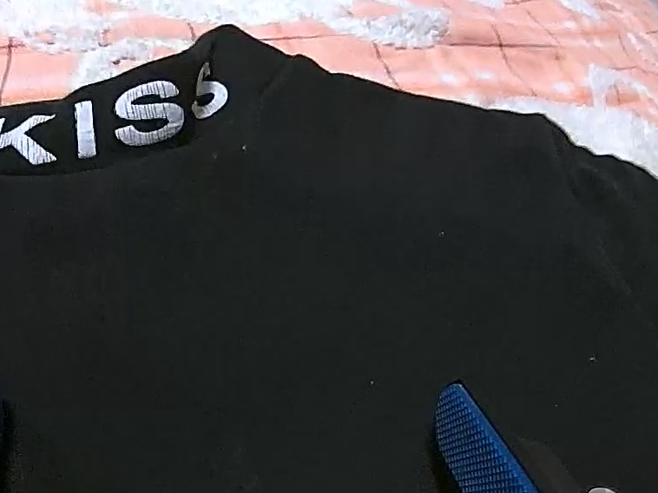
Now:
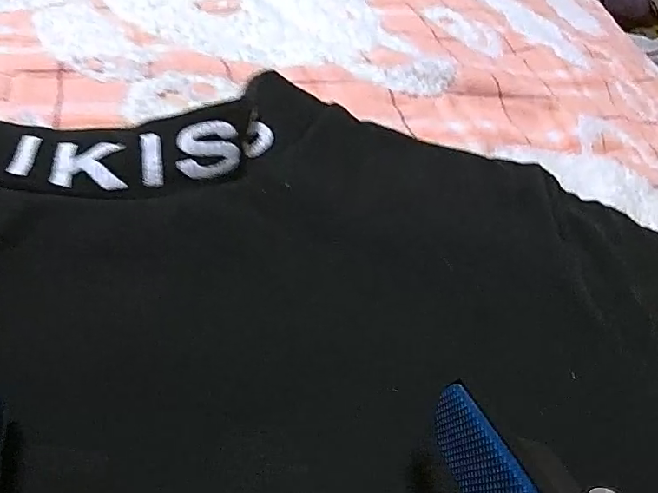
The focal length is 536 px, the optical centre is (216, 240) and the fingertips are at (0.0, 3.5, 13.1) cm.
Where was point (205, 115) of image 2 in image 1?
[145, 74]
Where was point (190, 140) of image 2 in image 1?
[127, 103]
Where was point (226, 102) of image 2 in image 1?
[168, 59]
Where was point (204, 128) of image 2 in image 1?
[142, 89]
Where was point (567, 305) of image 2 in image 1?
[581, 274]
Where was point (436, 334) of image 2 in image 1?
[422, 313]
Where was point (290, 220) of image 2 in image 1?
[245, 186]
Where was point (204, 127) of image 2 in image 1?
[143, 88]
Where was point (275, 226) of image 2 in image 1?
[226, 193]
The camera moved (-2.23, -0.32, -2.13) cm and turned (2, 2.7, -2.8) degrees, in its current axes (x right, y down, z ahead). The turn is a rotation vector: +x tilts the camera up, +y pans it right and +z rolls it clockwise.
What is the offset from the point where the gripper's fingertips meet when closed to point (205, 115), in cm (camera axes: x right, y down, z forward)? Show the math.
In image 1: (145, 74)
Lens distortion: small
Without the rotation = (145, 74) rotated by (-2, -2.7, 2.8) degrees = (128, 89)
Parallax in x = 128 - 205 = -77 px
Pixels from centre = 128 - 216 = -88 px
Depth = (focal length · move right - pixels from centre · move ahead) / parallax = (536 · (-2.23) - (-88) · (-2.13)) / (-77) = (-1195.28 - 187.44) / (-77) = -1382.72 / (-77) = 18.0 cm
Right of the camera = (x - centre x) · depth / focal length = (205 - 216) · 18.0 / 536 = -0.4 cm
Down from the camera = (y - centre y) · depth / focal length = (115 - 240) · 18.0 / 536 = -4.2 cm
Offset = (right, down, depth) - fingertips = (-0.4, -4.2, 18.0) - (0.0, 3.5, 13.1) = (-0.4, -7.7, 4.9) cm
Between the fingers? no
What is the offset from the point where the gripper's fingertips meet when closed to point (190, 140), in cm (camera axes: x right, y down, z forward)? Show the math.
In image 1: (127, 103)
Lens distortion: small
Without the rotation = (127, 103) rotated by (-2, -2.7, 2.8) degrees = (108, 117)
Parallax in x = 108 - 190 = -82 px
Pixels from centre = 108 - 216 = -108 px
Depth = (focal length · move right - pixels from centre · move ahead) / parallax = (536 · (-2.23) - (-108) · (-2.13)) / (-82) = (-1195.28 - 230.04) / (-82) = -1425.32 / (-82) = 17.4 cm
Right of the camera = (x - centre x) · depth / focal length = (190 - 216) · 17.4 / 536 = -0.8 cm
Down from the camera = (y - centre y) · depth / focal length = (140 - 240) · 17.4 / 536 = -3.2 cm
Offset = (right, down, depth) - fingertips = (-0.8, -3.2, 17.4) - (0.0, 3.5, 13.1) = (-0.8, -6.7, 4.3) cm
Between the fingers? no
